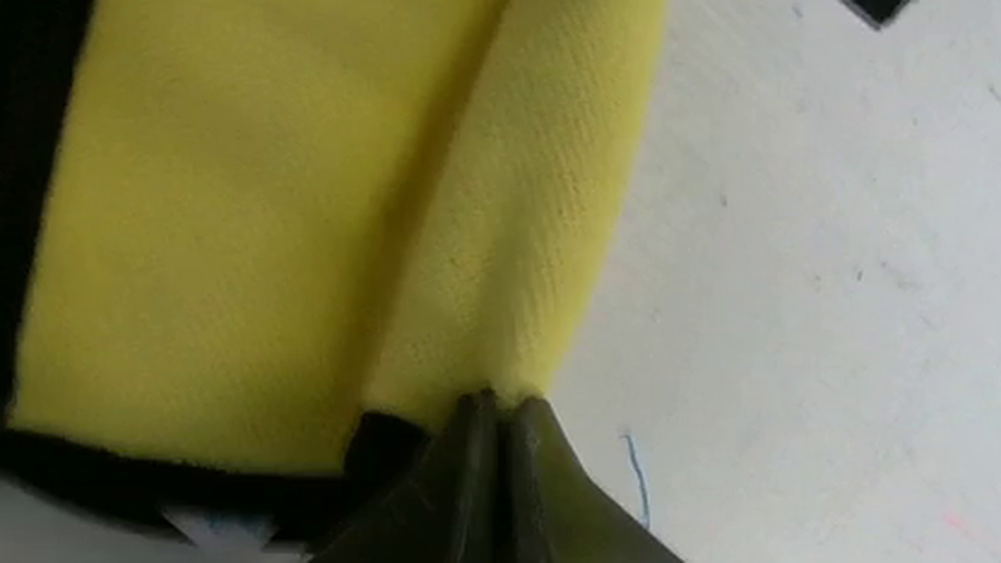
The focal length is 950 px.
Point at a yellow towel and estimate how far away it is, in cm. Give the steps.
Position in the image: (364, 78)
Opposite edges: (86, 43), (625, 178)
Apparent size = sqrt((625 - 86)^2 + (178 - 43)^2) = 556 px
Real size ≈ 9.1 cm
Distance from the camera = focal length * real size / apparent size = 950 * 9.1 / 556 = 15.5 cm
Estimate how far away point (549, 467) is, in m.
0.113
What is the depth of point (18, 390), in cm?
15.7
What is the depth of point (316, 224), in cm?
16.2
